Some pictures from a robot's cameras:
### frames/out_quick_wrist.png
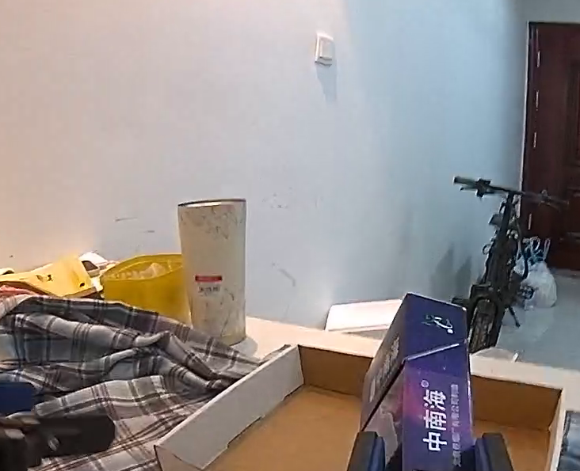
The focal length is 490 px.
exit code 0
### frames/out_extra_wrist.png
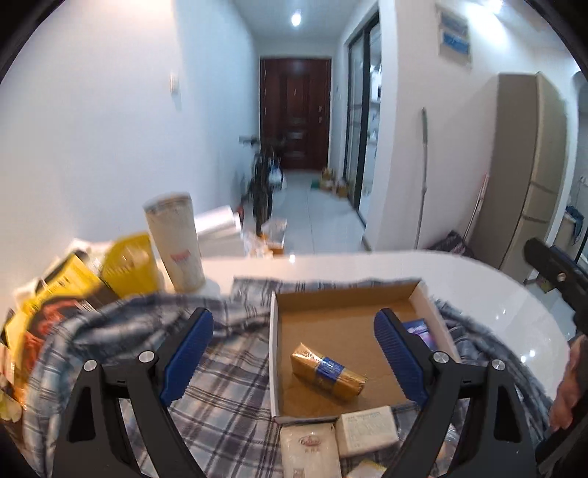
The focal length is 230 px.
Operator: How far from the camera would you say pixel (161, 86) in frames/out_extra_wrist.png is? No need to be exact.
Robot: Around 0.7 m.
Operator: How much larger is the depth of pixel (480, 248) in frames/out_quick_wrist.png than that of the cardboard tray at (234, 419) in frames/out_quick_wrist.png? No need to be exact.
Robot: 2.6 m.
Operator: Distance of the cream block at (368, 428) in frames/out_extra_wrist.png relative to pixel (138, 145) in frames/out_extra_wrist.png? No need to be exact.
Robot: Just about 1.1 m.
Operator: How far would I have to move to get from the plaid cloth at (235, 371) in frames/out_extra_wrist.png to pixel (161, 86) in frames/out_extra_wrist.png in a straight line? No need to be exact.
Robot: It comes to 1.2 m.
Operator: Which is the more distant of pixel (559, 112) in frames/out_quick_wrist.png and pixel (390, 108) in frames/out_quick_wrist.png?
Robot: Pixel (559, 112) in frames/out_quick_wrist.png is further.
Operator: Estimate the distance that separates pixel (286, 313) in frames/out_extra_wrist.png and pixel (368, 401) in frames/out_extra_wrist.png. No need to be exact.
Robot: Around 0.2 m.
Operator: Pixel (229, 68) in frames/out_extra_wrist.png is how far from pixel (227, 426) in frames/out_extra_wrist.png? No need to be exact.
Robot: Approximately 2.4 m.
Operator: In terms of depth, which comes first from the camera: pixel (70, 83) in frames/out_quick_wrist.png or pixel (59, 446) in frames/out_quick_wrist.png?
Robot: Pixel (59, 446) in frames/out_quick_wrist.png is closest.
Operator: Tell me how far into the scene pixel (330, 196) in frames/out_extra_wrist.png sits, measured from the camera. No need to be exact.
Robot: Approximately 3.0 m.
